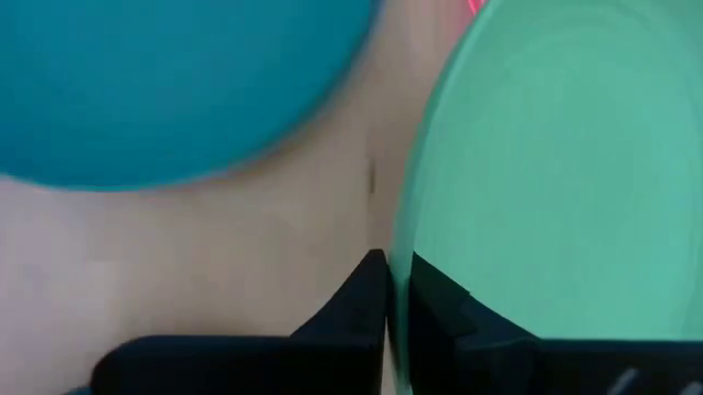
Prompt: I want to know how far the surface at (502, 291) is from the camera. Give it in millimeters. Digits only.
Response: 130

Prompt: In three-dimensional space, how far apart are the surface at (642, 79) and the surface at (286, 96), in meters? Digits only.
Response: 0.165

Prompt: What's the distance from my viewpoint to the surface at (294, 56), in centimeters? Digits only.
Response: 20.4

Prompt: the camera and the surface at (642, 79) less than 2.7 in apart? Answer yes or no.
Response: no

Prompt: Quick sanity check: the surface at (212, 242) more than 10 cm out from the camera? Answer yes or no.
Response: yes

